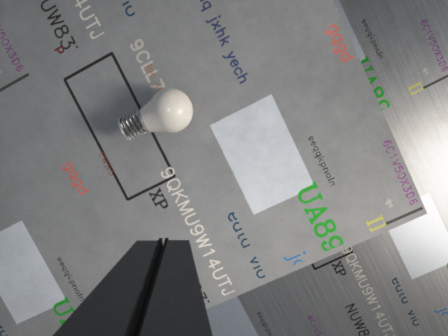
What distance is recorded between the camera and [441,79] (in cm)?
21.4

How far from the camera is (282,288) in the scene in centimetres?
23.2

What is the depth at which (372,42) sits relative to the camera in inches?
8.35

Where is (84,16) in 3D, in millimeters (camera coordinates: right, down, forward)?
(-101, -109, 213)

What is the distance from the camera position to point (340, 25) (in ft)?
0.690

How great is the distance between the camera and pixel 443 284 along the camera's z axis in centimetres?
22.9

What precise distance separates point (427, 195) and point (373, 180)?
0.040 meters

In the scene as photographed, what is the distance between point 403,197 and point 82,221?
0.243 meters

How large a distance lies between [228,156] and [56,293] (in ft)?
0.586

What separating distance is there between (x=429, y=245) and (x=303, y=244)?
0.301 ft

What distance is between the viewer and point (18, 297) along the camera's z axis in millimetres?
237

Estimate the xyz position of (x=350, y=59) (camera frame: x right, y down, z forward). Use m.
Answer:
(0.088, -0.076, 0.213)

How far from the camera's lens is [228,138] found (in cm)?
22.0

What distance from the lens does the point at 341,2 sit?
210 mm

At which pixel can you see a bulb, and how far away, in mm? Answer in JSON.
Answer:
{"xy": [159, 114], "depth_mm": 191}
